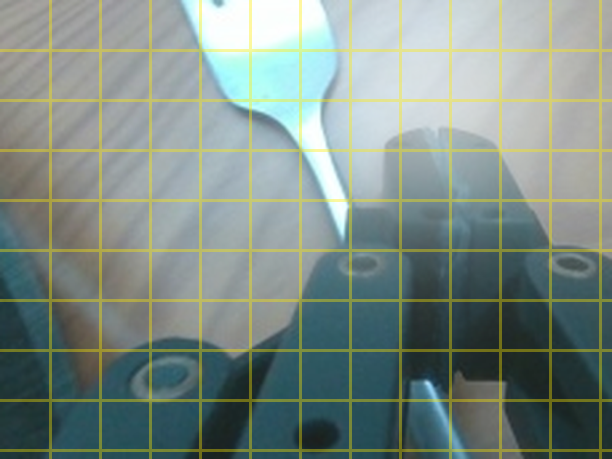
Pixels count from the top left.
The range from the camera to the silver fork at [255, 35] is 114 mm.
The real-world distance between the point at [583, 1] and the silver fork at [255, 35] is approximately 67 mm.
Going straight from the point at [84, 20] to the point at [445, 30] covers 69 mm.
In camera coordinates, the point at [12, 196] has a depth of 114 mm.
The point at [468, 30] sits 112 mm from the camera.
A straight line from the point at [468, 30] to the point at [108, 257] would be 81 mm long.
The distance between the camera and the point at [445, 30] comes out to 113 mm.
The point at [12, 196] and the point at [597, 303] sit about 101 mm from each other.
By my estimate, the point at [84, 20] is 117 mm from the camera.
